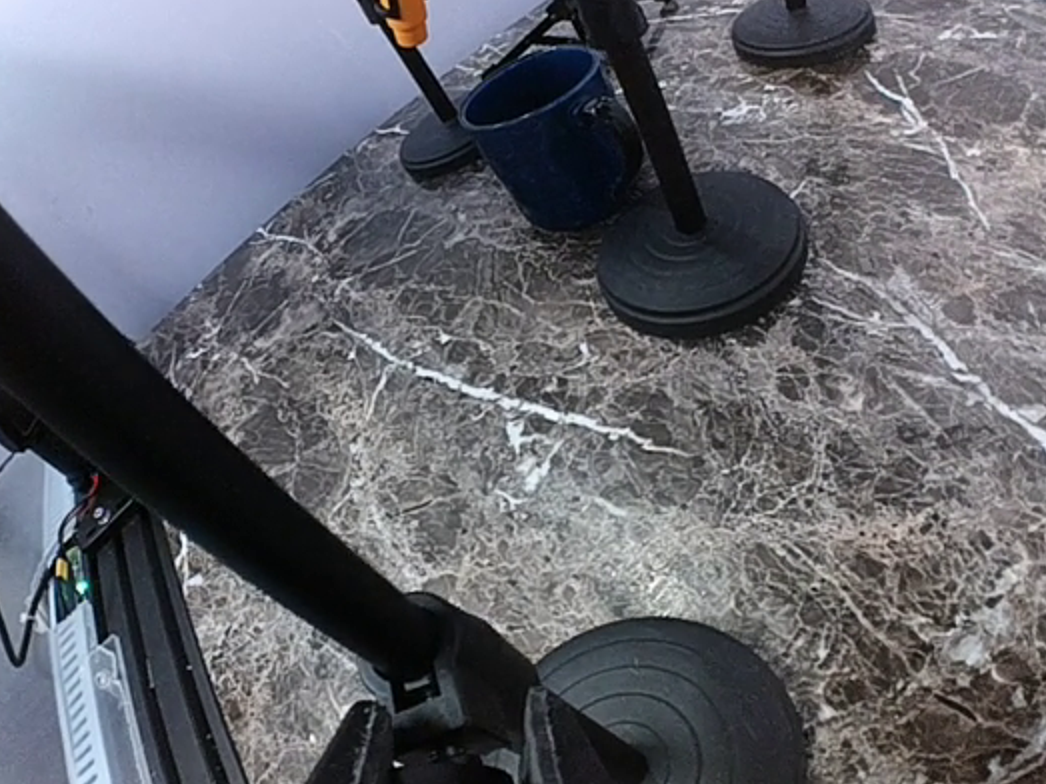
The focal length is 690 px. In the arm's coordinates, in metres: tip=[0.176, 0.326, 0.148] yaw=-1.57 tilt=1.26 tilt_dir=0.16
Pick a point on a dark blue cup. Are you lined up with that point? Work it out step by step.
Dark blue cup: at (551, 131)
Where the gripper would land, going straight down: (457, 729)
Gap right in the image ≈ 0.022 m
Gap up in the image ≈ 0.308 m
Image right, in the arm's axes = (cos(yaw), sin(yaw)) = (cos(-1.57), sin(-1.57)) = (0.001, -1.000)
Image up, in the arm's axes = (-sin(yaw), cos(yaw)) = (1.000, 0.001)
Move = gap right · image right + gap up · image up = 0.022 · (0.001, -1.000) + 0.308 · (1.000, 0.001) = (0.308, -0.022) m
New position = tip + move = (0.176, 0.326) + (0.308, -0.022) = (0.484, 0.304) m
Length of the move = √(0.308² + (-0.022)²) = 0.309 m
Lined up (within 0.02 m)? 0.309 ≥ 0.02, so no
